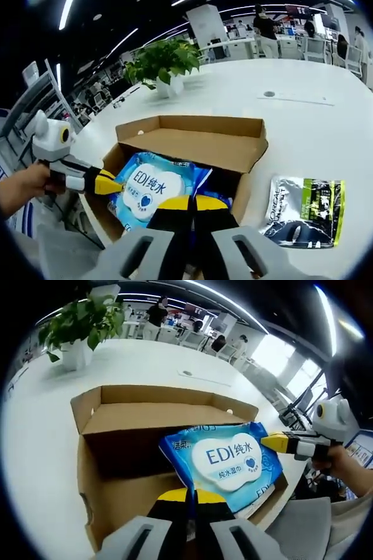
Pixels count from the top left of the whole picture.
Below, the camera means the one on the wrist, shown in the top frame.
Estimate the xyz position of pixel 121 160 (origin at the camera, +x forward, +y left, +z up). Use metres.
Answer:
(0.303, 0.163, -0.052)

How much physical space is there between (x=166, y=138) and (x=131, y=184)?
0.140m

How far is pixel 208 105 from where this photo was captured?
0.449 meters

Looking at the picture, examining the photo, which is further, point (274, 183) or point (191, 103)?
point (191, 103)

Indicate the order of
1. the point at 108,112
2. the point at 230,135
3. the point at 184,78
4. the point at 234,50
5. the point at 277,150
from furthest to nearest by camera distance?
the point at 234,50
the point at 108,112
the point at 184,78
the point at 230,135
the point at 277,150

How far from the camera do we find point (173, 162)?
0.563 ft

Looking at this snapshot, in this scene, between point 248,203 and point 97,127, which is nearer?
point 248,203

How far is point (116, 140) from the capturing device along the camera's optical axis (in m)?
0.532

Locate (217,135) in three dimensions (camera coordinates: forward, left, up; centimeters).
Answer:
(28.5, -6.9, 1.0)

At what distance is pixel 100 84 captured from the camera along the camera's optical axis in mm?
4516

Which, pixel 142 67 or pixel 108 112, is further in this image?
pixel 108 112

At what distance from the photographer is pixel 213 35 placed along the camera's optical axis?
395.9 cm

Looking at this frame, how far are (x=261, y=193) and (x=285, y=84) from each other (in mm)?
435

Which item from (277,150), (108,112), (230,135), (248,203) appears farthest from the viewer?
(108,112)

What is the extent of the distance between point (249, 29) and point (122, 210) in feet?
18.994

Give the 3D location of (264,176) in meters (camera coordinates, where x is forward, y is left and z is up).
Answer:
(0.198, -0.135, -0.066)

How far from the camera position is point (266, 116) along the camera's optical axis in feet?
0.982

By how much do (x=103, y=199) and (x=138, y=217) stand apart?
197 millimetres

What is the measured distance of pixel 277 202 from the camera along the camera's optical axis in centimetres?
15.5

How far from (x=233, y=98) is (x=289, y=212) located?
384 mm

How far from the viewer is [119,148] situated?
0.976 ft

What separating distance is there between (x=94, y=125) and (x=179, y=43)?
3.134ft

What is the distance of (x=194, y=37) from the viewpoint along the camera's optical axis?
4.377 m
